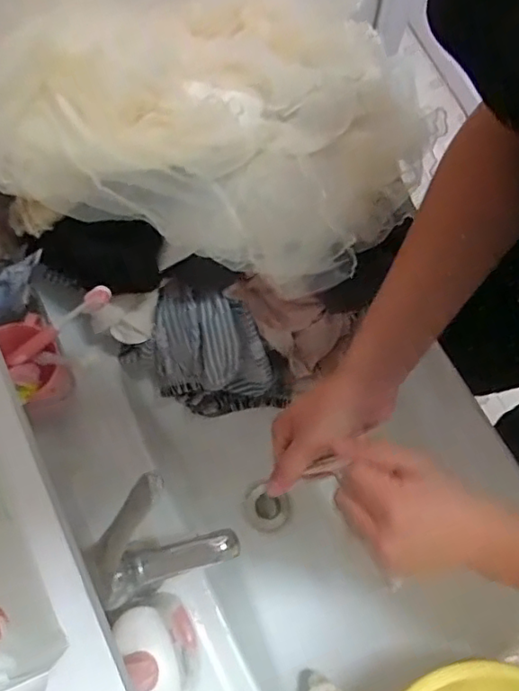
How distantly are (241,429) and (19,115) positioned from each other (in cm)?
46.5

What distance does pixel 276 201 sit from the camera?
52.9 cm

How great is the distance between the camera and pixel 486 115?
461mm

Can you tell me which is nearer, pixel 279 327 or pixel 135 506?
pixel 135 506

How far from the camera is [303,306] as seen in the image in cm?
63.2

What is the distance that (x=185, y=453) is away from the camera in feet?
2.467

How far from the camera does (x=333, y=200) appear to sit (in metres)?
0.524

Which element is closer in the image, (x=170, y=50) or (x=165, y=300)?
(x=170, y=50)

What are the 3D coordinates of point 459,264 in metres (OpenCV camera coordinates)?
(0.165, -0.067, 0.481)

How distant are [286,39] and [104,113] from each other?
8.58 inches

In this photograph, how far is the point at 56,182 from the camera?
18.99 inches

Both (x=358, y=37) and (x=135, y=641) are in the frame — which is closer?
(x=135, y=641)

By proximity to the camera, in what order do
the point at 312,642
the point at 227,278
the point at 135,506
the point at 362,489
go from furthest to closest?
1. the point at 312,642
2. the point at 227,278
3. the point at 135,506
4. the point at 362,489

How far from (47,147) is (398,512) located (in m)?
0.392

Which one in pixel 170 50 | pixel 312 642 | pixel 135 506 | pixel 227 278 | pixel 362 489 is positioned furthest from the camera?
pixel 312 642

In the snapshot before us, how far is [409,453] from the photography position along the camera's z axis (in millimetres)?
427

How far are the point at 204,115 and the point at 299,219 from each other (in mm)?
121

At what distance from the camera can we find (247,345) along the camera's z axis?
66.4 cm

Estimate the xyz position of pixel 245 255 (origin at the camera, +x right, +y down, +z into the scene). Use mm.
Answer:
(-14, -84, 547)

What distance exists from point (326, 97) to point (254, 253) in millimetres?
166

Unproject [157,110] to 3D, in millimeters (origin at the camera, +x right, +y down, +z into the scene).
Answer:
(-84, -193, 478)

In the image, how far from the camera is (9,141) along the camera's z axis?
0.473m

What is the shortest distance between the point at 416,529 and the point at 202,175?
0.334 metres
